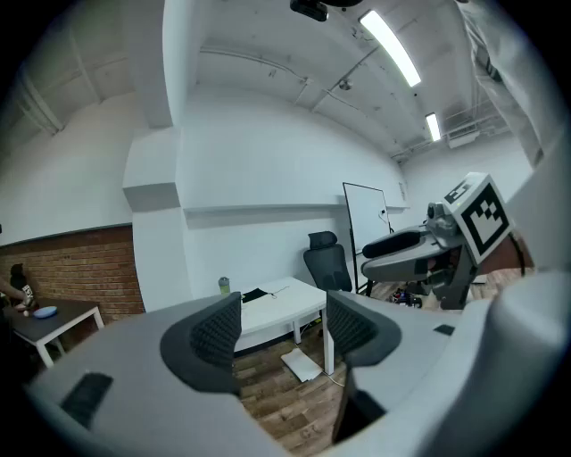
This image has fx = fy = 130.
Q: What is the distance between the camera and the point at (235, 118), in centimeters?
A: That's 115.9 centimeters.
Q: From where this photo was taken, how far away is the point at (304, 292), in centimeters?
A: It's roughly 87.1 centimeters from the lens.
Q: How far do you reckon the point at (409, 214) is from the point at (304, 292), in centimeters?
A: About 466.2 centimeters apart.
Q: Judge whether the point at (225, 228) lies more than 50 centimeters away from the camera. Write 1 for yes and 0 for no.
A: 1
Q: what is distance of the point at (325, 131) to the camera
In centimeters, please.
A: The depth is 179.7 centimeters.
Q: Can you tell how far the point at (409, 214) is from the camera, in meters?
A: Close to 3.382 meters.
